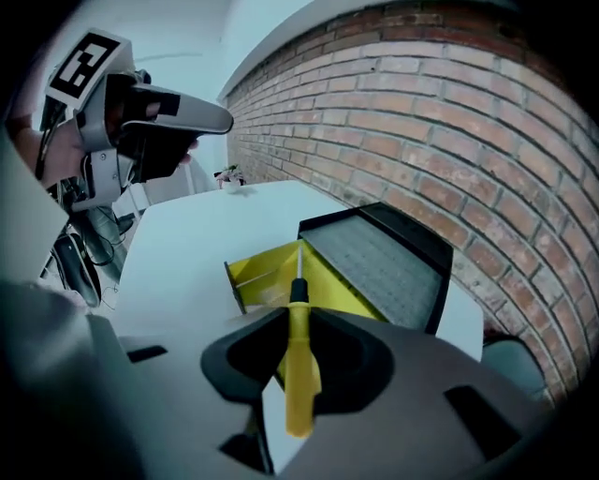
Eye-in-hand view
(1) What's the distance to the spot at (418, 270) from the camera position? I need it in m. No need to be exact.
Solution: Somewhere near 0.17 meters.
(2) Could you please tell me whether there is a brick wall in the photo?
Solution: Yes, there is a brick wall beside the table.
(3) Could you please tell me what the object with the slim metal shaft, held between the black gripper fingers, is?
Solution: It is a screwdriver.
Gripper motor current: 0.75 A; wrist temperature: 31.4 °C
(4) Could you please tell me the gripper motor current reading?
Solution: The gripper motor current is 0.75 A.
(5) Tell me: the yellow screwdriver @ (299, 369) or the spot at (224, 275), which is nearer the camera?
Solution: The yellow screwdriver @ (299, 369) sits closer.
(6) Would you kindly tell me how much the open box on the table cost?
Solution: I'm sorry, but I can't tell the price of the box from the photo.
